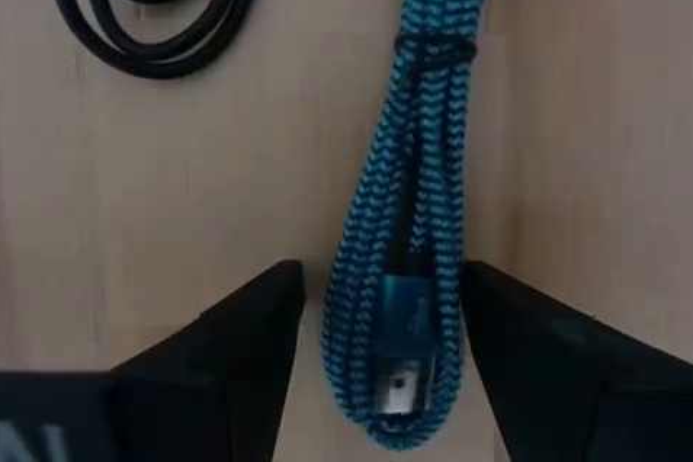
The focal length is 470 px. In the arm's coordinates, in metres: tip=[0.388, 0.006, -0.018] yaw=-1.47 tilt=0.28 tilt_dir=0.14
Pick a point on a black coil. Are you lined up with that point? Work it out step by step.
Black coil: at (157, 5)
Spot straight below the gripper: (389, 287)
Offset right in the picture ~ -0.048 m
Offset up in the picture ~ 0.060 m
Picture right, in the arm's axes = (cos(yaw), sin(yaw)) = (cos(-1.47), sin(-1.47)) = (0.101, -0.995)
Picture up, in the arm's axes = (-sin(yaw), cos(yaw)) = (0.995, 0.101)
Move = offset right * picture right + offset up * picture up = -0.048 * (0.101, -0.995) + 0.060 * (0.995, 0.101) = (0.055, 0.054) m
New position = tip + move = (0.388, 0.006) + (0.055, 0.054) = (0.443, 0.060) m
Distance to move = sqrt(0.055**2 + 0.054**2) = 0.077 m
Lined up (within 0.02 m)? 0.077 >= 0.02, so no
